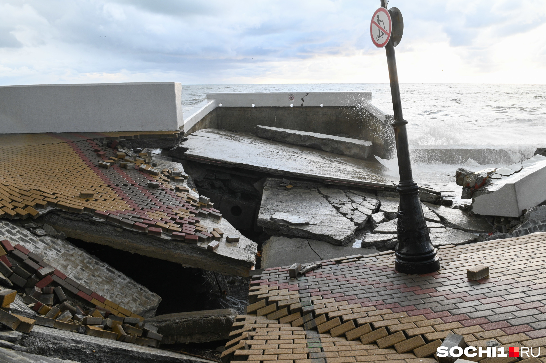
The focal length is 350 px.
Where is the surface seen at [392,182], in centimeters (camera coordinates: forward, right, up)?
(685, 234, -2)

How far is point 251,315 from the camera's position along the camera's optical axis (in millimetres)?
3186

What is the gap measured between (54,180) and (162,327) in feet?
8.93

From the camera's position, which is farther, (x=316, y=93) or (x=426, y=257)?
(x=316, y=93)

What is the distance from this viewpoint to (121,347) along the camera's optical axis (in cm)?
281

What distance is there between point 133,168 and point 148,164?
13.1 inches

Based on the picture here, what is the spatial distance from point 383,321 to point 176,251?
264 cm

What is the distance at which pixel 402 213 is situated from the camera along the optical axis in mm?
3480

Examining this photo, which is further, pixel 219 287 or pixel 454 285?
pixel 219 287

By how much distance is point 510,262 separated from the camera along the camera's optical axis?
3176mm

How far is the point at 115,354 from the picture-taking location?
2760 mm

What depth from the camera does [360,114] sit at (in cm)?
1112

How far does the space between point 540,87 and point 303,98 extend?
71.8 metres

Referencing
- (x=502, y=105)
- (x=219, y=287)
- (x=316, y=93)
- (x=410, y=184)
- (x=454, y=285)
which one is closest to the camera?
(x=454, y=285)

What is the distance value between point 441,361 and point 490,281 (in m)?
1.22

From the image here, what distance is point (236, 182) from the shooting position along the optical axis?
24.0 ft

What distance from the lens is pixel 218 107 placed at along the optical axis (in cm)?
1166

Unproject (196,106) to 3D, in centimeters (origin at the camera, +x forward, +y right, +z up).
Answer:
(1100, -240, 236)

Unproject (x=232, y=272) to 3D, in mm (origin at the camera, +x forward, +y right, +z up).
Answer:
(4375, -510, -1140)

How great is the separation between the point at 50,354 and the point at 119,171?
3.71 metres

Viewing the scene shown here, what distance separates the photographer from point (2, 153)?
5.69 meters

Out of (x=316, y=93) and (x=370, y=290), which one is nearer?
(x=370, y=290)

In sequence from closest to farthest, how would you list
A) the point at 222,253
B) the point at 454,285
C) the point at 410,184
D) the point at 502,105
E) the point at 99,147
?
the point at 454,285 < the point at 410,184 < the point at 222,253 < the point at 99,147 < the point at 502,105
